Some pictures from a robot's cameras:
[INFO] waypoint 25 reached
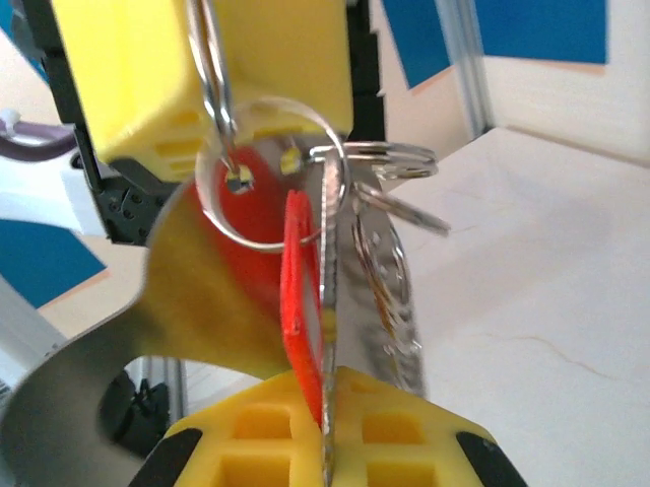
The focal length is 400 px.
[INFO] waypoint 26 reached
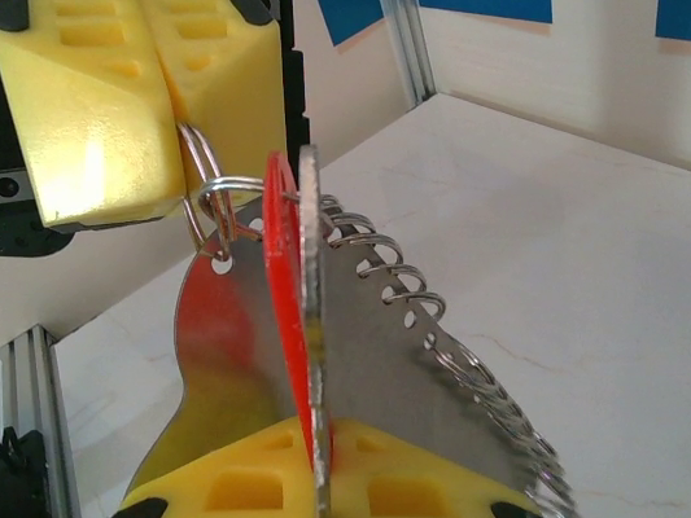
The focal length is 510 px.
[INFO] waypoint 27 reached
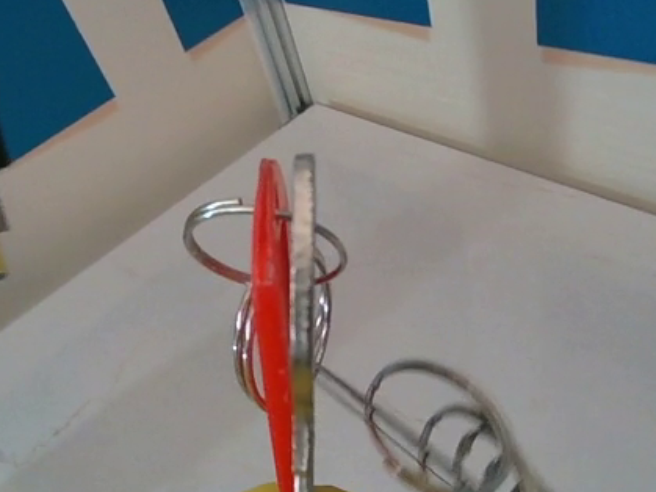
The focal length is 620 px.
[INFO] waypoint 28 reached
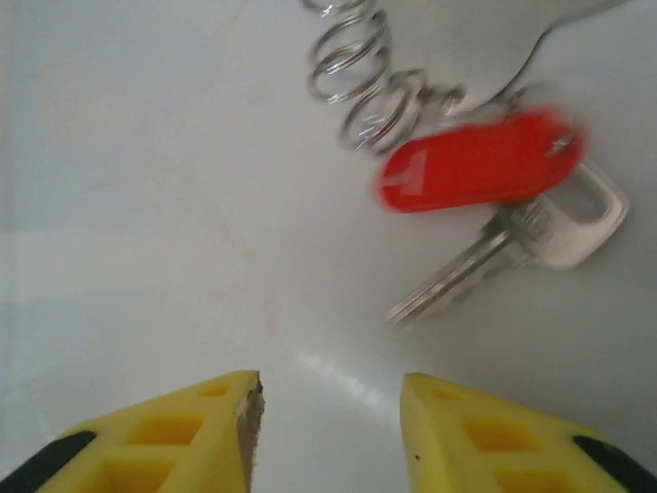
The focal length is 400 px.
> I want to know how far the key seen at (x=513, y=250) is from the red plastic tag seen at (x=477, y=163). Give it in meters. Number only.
0.023
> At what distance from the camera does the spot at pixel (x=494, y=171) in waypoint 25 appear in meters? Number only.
0.670
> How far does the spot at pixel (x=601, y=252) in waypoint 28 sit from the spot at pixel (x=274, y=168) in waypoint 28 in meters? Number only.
0.097
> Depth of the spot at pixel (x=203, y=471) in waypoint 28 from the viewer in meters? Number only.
0.057
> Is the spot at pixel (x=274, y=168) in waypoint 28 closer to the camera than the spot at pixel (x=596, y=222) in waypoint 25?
yes
